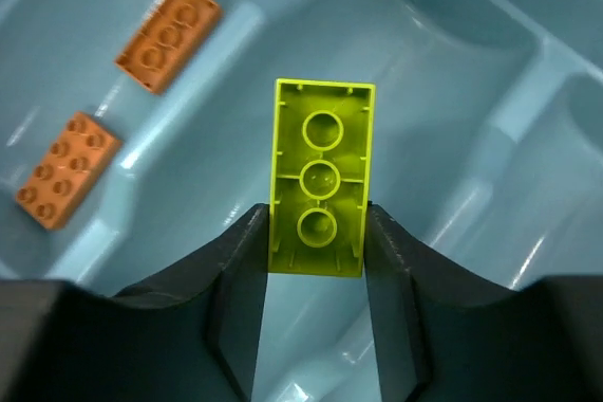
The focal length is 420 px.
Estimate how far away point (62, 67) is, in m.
0.24
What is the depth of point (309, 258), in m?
0.14
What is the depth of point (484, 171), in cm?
17.3
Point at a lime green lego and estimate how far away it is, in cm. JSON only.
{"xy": [322, 143], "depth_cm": 13.9}
